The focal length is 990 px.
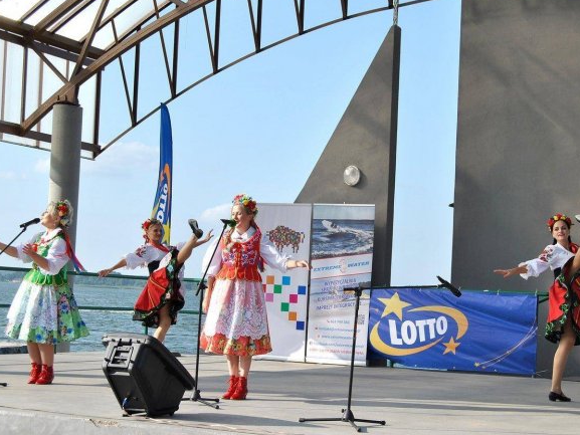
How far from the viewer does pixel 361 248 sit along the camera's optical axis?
38.8ft

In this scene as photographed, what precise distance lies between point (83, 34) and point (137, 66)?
862 mm

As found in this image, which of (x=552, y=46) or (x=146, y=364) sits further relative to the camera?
(x=552, y=46)

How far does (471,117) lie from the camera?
1243 centimetres

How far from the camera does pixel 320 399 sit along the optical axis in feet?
25.0

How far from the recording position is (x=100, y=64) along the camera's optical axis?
1272cm

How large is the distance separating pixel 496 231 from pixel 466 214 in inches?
17.1

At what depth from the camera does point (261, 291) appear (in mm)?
7293

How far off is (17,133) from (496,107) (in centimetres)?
637

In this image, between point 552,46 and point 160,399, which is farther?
point 552,46

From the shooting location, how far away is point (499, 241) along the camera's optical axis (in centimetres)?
1222

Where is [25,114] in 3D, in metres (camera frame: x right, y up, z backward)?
(-3.62, 1.42, -13.57)

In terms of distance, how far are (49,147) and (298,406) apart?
27.5 ft

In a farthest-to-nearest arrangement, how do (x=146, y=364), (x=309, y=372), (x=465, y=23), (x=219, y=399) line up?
(x=465, y=23) → (x=309, y=372) → (x=219, y=399) → (x=146, y=364)

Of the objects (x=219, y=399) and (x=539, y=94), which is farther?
(x=539, y=94)

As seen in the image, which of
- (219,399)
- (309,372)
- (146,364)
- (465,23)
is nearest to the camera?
(146,364)

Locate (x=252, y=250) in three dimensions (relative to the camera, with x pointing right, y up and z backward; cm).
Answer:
(-27, -24, -724)

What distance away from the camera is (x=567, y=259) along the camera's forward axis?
7.61 meters

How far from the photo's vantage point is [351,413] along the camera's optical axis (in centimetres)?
592

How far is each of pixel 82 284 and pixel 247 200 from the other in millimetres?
6724

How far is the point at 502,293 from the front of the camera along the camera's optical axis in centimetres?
1113

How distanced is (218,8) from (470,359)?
5758 millimetres

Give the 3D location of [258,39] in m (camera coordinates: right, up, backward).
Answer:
(-0.42, 2.38, -13.19)
